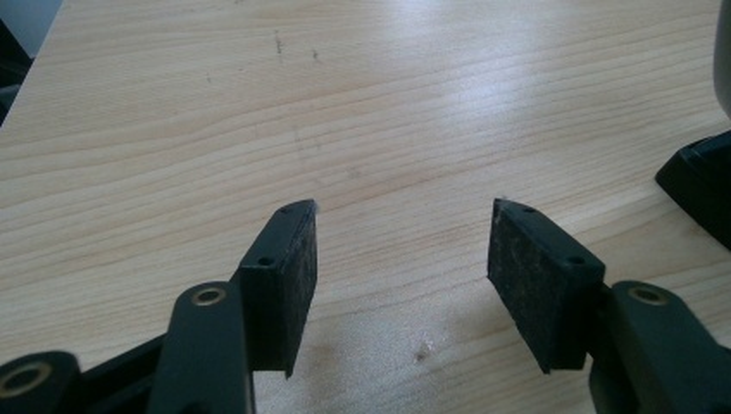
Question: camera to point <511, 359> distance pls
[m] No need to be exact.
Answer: 0.12

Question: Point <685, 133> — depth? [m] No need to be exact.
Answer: 0.18

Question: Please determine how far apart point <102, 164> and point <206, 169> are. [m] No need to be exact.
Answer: 0.05

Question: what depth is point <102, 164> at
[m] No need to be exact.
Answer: 0.18

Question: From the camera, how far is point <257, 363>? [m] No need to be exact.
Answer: 0.08

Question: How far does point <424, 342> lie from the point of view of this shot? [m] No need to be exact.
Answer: 0.12

